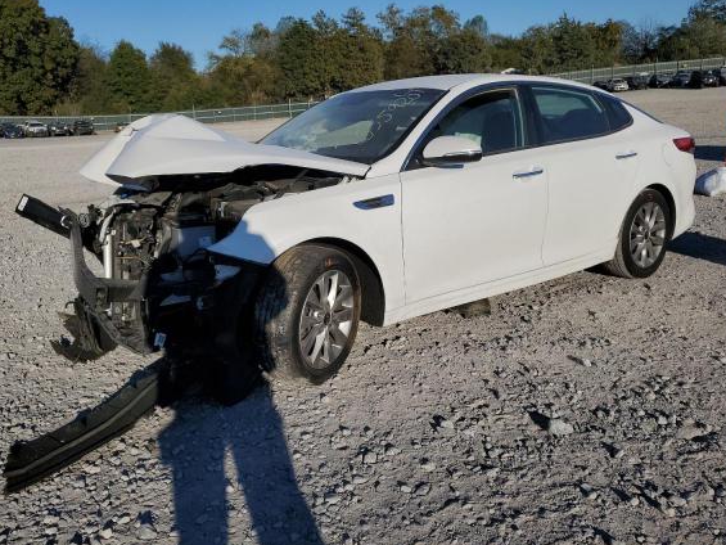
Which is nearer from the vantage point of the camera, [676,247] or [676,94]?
[676,247]

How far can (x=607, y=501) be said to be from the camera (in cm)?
279

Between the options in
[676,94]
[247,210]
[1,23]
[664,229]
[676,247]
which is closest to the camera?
[247,210]

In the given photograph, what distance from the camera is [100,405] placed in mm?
3530

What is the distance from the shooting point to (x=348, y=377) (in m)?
4.12

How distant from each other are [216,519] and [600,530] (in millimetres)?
1528

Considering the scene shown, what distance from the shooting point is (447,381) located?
4.01m

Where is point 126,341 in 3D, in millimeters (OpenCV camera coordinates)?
(-1264, 367, 3636)

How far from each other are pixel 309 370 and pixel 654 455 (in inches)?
71.0

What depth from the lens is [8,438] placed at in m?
3.53

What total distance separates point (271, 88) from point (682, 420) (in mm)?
74376

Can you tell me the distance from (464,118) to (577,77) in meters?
69.4

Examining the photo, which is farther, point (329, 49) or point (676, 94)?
point (329, 49)

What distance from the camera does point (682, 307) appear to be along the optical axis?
5.08 meters

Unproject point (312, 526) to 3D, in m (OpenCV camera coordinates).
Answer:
(-0.20, 1.02, 2.73)

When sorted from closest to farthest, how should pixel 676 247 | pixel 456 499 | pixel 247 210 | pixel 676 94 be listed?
1. pixel 456 499
2. pixel 247 210
3. pixel 676 247
4. pixel 676 94

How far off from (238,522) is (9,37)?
76.2 metres

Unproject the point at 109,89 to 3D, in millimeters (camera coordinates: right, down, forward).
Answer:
(-26234, -18980, 70623)

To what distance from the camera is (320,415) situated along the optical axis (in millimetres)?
3649

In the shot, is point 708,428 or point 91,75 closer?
point 708,428

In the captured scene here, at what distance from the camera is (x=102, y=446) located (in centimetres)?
337

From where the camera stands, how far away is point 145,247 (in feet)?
13.2

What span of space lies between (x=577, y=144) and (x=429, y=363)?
2103 mm
